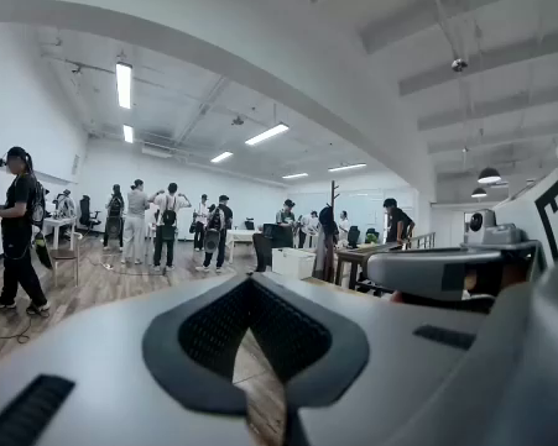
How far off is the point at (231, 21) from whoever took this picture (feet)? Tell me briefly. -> About 2.2 ft.
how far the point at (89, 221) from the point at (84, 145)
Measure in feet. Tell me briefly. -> About 7.2 ft.
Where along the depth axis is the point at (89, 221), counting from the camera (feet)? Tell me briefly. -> It's roughly 11.9 ft from the lens.
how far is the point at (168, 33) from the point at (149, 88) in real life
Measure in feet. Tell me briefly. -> Around 9.6 ft, point to point.
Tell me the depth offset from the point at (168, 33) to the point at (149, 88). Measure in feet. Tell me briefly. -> Estimated 5.8 ft.
